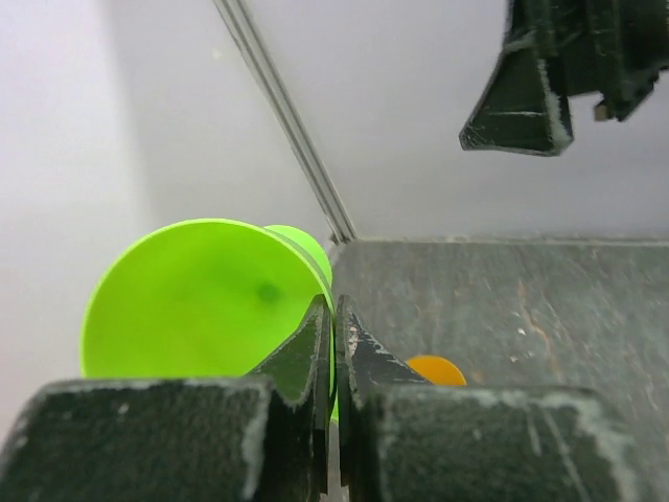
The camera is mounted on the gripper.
(1) does the point at (580, 59) sit closer to the lens than the point at (97, 84) does
Options: Yes | No
Solution: Yes
(2) Of the point at (636, 209) and the point at (104, 250), which lies nearer to the camera?
Options: the point at (104, 250) | the point at (636, 209)
Solution: the point at (104, 250)
(3) Quick one: depth of the point at (128, 240)?
Options: 257 millimeters | 68 millimeters | 132 millimeters | 501 millimeters
Solution: 501 millimeters
(4) Report the depth value at the point at (485, 348).
Options: 1297 millimeters | 592 millimeters
Solution: 592 millimeters
(5) Using depth, how far is the point at (97, 84) from the point at (485, 348)?
Options: 1301 millimeters | 289 millimeters | 613 millimeters
Solution: 613 millimeters
(6) The point at (636, 209) is how far from the point at (12, 375)?
Options: 425 millimeters | 853 millimeters
Solution: 853 millimeters
(7) Looking at this photo, what's the depth of the point at (12, 375)?
Options: 400 millimeters | 846 millimeters
Solution: 400 millimeters
